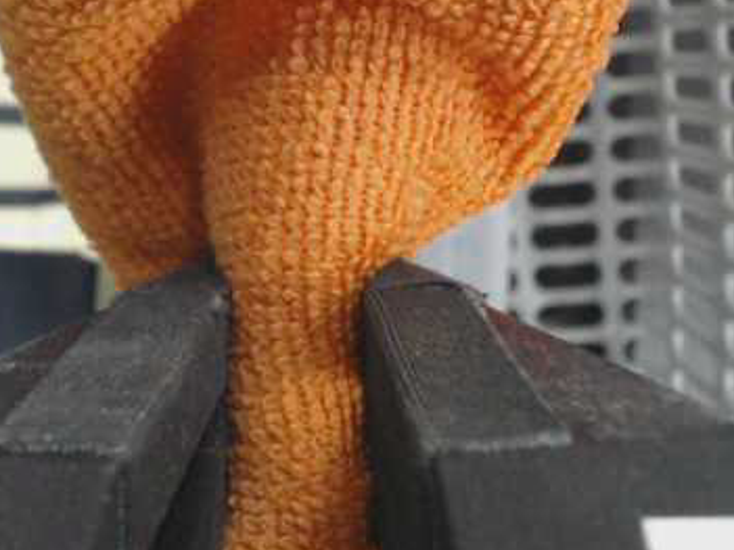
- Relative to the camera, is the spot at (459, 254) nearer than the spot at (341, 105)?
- no
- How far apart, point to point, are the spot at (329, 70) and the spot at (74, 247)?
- about 18.2 cm
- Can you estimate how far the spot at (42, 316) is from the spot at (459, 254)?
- about 10.7 cm
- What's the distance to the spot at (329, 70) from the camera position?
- about 12.9 cm
